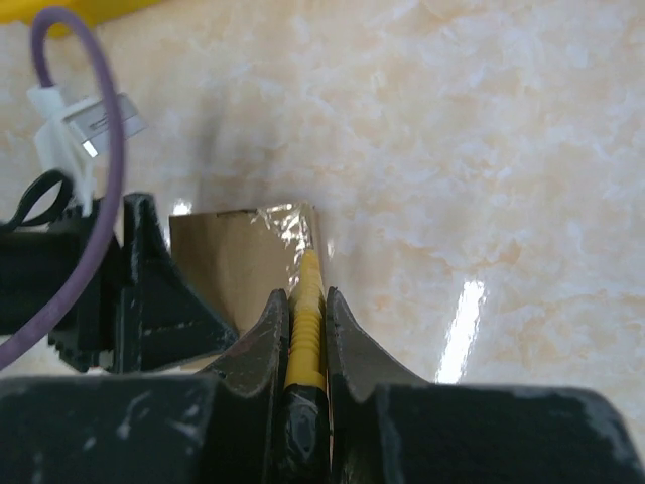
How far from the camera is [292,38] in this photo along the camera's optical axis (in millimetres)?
337

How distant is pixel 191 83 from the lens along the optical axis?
344mm

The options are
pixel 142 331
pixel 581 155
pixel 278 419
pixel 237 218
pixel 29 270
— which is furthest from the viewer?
pixel 581 155

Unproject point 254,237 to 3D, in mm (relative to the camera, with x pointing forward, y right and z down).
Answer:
(276, -47, -6)

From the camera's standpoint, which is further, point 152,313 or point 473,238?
point 473,238

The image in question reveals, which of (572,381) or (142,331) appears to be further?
(572,381)

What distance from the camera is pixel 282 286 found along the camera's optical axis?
0.899 feet

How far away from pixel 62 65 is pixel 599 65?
0.460m

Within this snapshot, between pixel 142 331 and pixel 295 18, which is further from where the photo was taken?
pixel 295 18

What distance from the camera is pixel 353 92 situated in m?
0.332

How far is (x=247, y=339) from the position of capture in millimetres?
98

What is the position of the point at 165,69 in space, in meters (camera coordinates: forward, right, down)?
(0.346, -0.138, -0.156)

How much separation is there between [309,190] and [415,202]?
89mm

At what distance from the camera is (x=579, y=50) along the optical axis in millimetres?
316

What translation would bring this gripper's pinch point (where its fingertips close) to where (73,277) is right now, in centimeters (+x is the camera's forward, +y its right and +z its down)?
(3.9, -11.6, -0.5)

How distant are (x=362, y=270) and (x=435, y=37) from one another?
20.4cm

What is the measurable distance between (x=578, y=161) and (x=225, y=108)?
0.297 metres

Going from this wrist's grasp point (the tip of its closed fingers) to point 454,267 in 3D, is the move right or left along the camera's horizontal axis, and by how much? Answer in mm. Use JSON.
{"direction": "right", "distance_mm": 112}

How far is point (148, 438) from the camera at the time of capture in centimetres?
3.1

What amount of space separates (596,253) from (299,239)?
0.789 ft

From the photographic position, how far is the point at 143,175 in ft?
1.140

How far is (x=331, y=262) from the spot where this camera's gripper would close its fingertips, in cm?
18.5

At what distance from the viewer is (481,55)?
323 millimetres

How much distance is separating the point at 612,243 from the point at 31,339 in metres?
0.392

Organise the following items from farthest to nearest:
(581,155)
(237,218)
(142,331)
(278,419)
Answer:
1. (581,155)
2. (237,218)
3. (142,331)
4. (278,419)

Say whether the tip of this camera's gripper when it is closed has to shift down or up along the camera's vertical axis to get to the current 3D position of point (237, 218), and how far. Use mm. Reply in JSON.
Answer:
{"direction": "up", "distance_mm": 39}

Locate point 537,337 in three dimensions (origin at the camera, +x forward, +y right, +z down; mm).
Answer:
(319, 175, 75)
